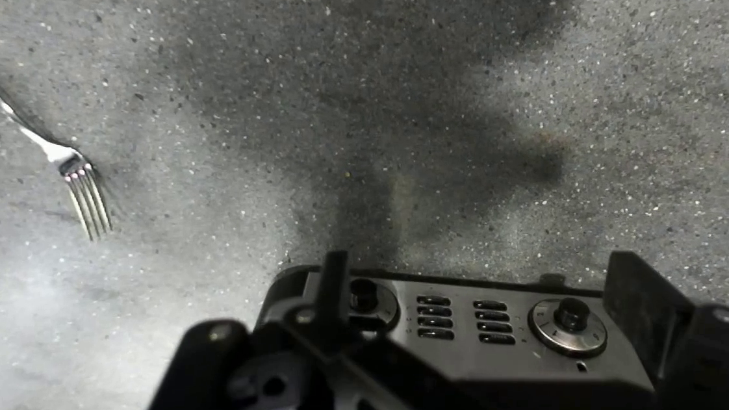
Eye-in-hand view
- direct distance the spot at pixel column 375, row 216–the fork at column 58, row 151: 21.1 centimeters
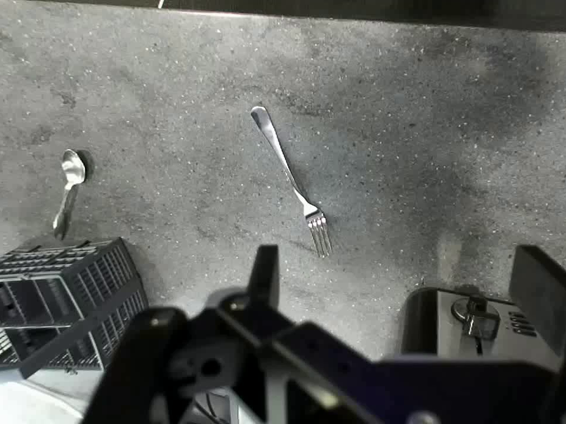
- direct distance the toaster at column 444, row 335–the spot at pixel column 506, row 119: 22.9 centimeters
